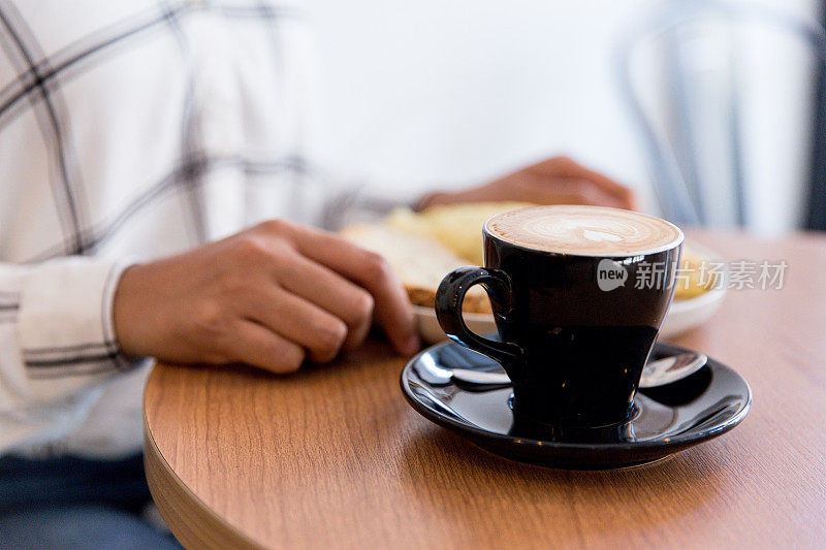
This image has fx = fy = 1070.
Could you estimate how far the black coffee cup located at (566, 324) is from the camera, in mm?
461 mm.

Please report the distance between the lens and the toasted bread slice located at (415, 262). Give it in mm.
674 mm.

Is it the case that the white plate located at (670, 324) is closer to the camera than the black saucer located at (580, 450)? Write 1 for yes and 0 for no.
0

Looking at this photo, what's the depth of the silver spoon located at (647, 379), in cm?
51.7 cm.

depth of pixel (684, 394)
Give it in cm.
49.9 cm.

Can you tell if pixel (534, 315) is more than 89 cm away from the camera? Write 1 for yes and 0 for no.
0

